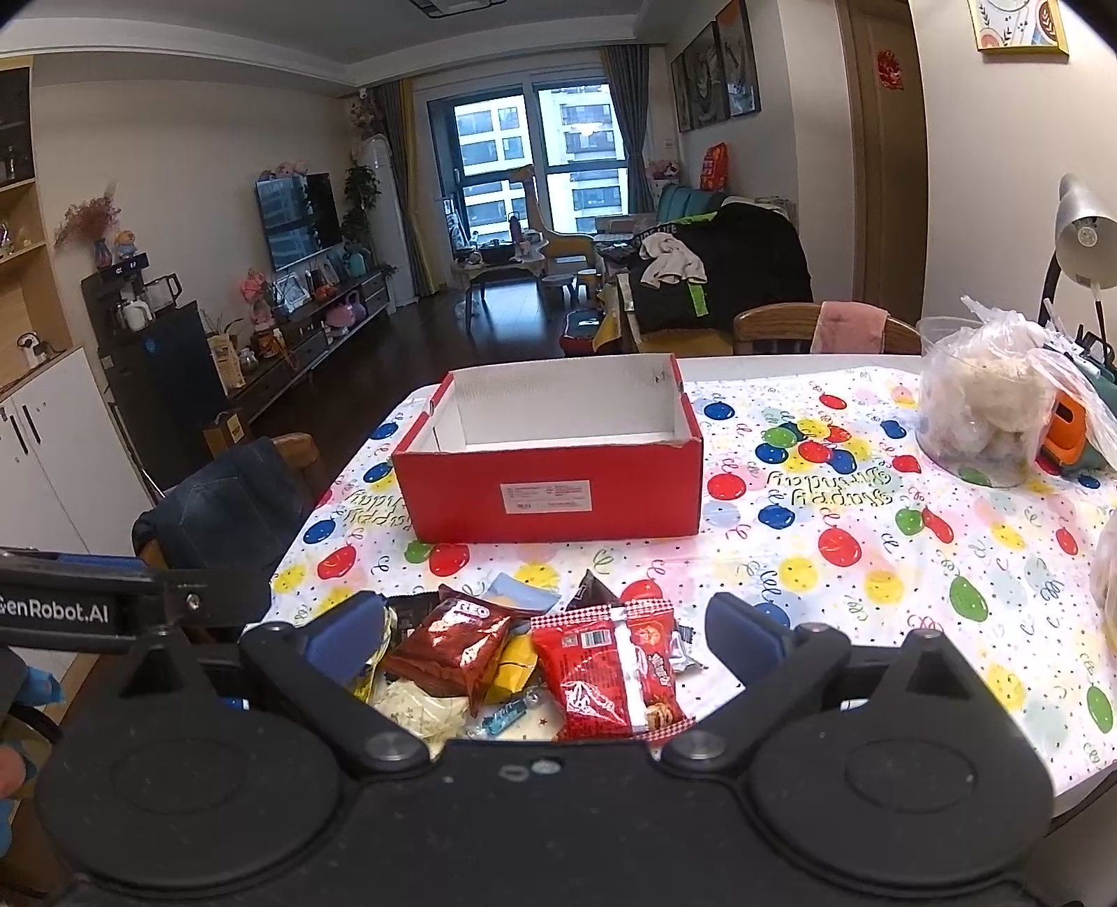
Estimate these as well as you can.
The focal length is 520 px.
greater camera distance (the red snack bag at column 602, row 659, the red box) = red box
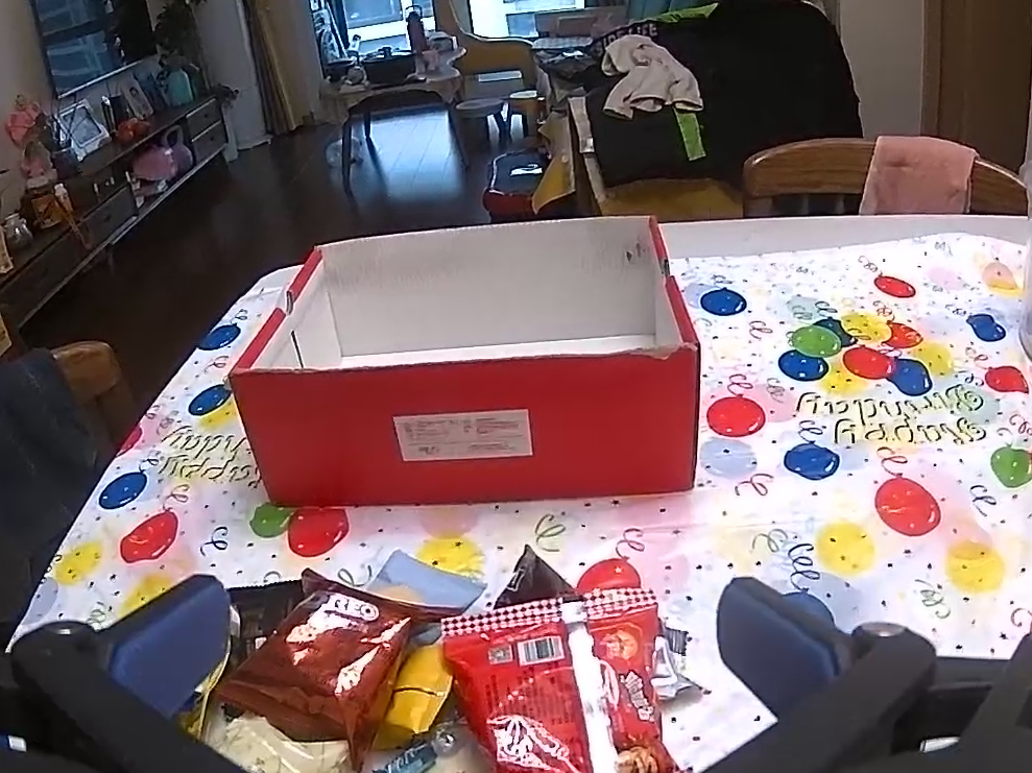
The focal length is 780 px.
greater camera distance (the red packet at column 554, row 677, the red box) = red box
